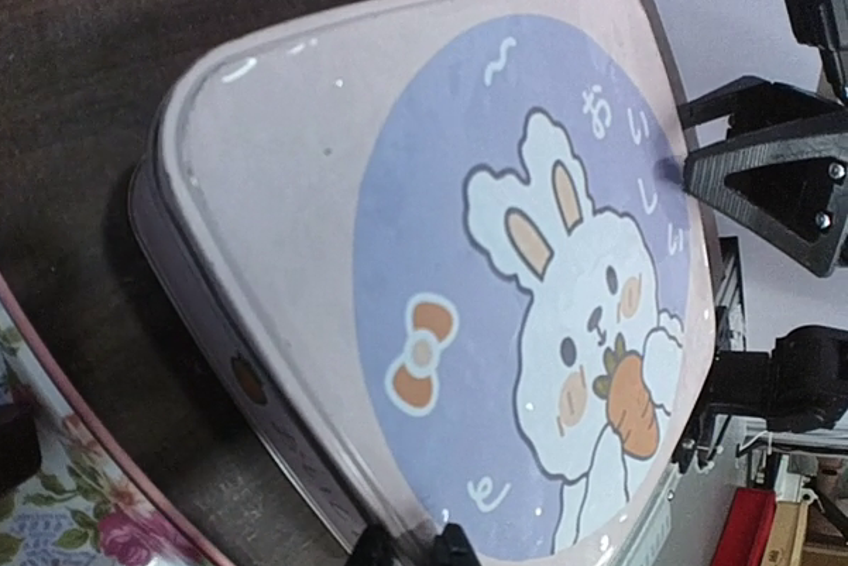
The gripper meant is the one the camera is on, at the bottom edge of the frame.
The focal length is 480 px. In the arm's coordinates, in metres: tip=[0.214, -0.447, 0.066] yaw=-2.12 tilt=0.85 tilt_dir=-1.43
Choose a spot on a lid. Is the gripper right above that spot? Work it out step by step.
Lid: at (422, 185)
Where the gripper would land: (413, 545)
Error right in the image ≈ -0.004 m
Error up in the image ≈ 0.074 m
Image right, in the arm's axes = (cos(yaw), sin(yaw)) = (cos(-2.12), sin(-2.12)) = (-0.522, -0.853)
Image up, in the arm's axes = (-sin(yaw), cos(yaw)) = (0.853, -0.522)
Move = error right × image right + error up × image up = -0.004 × (-0.522, -0.853) + 0.074 × (0.853, -0.522) = (0.065, -0.035) m
New position = tip + move = (0.214, -0.447) + (0.065, -0.035) = (0.279, -0.482) m
Length of the move = √(0.065² + (-0.035)²) = 0.074 m
Lined up (within 0.02 m)? 0.074 ≥ 0.02, so no
